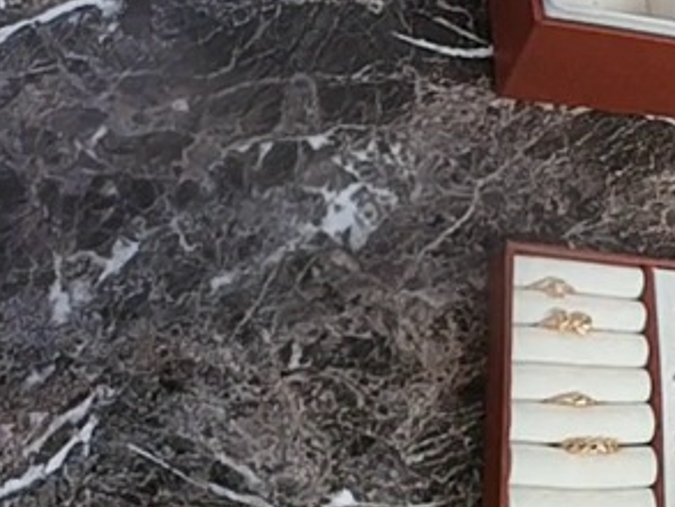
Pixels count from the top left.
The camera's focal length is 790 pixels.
**Question:** At what distance from the camera does the point at <19, 61> appear? Answer in a sentence.
**Answer:** The point at <19, 61> sits about 32.8 centimeters away.

**Question:** Give the 3D distance separating the point at <247, 217> and the point at <597, 111>. Answer in a sentence.
**Answer:** I get 16.9 centimeters.

**Question:** From this vantage point, how far off is the point at <254, 38>? Tell me briefly.
**Answer:** Estimated at 34.5 centimeters.

**Question:** The point at <616, 404> closer than the point at <597, 111>? (yes/no)
**Answer:** Yes

**Question:** What's the depth of the point at <247, 217> in this frame? Answer in a sentence.
**Answer:** The depth is 31.2 centimeters.

**Question:** Camera distance of the point at <498, 144>? Tell me briefly.
**Answer:** Roughly 33.8 centimeters from the viewpoint.

**Question:** Could you estimate how far the point at <572, 358> is from the camera? Tell me briefly.
**Answer:** Somewhere near 28.1 centimeters.

**Question:** For the log: distance between the point at <572, 358> and the point at <19, 61>? Tell me briefly.
**Answer:** Around 26.4 centimeters.

